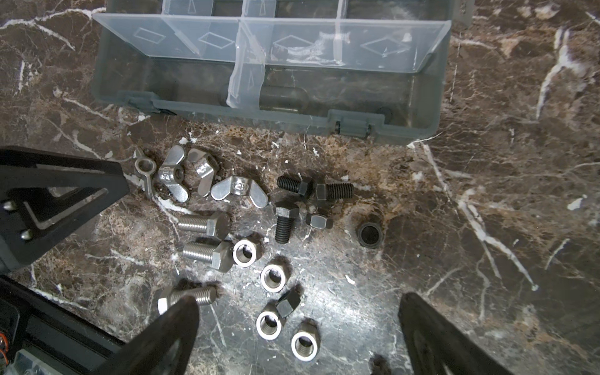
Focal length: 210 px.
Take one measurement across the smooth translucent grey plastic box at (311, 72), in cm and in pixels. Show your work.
True size ≈ 29.6 cm
Edges: (95, 72), (444, 72)
Size in pixels = 444 - 95 = 349 px
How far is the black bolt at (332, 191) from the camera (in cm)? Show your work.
True size ≈ 3.2 cm
Edges: (316, 192), (352, 191)
Size in pixels = √((352 - 316)² + (192 - 191)²) = 36 px
Depth = focal length · true size / size in pixels = 210 · 3.2 / 36 = 18.7 cm
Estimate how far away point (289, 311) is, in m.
0.179
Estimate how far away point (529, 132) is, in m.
0.171
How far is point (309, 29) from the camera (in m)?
0.157
